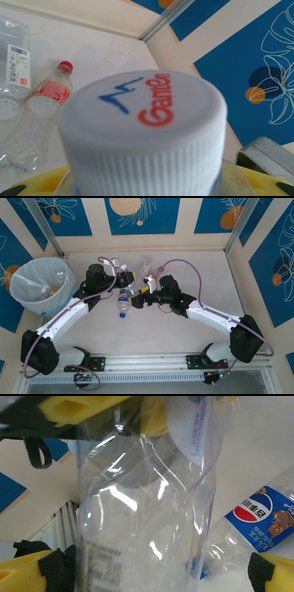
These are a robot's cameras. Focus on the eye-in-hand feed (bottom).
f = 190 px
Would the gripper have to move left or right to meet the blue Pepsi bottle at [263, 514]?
Right
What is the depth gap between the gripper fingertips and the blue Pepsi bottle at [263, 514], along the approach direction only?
14 centimeters
